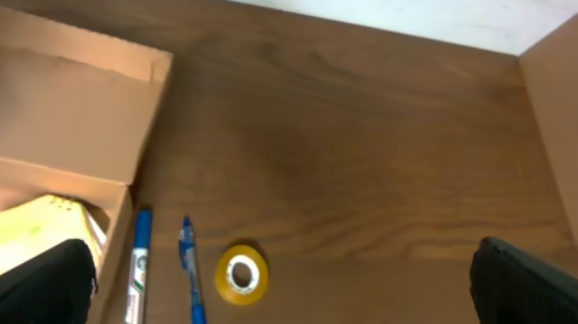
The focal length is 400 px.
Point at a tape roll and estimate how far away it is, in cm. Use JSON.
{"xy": [240, 294], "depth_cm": 39.8}
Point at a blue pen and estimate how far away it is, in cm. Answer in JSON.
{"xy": [187, 232], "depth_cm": 42.0}
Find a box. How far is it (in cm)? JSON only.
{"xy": [27, 93], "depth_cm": 36.2}
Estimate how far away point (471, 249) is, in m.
0.509
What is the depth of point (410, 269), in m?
0.474
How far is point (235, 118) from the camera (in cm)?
49.8
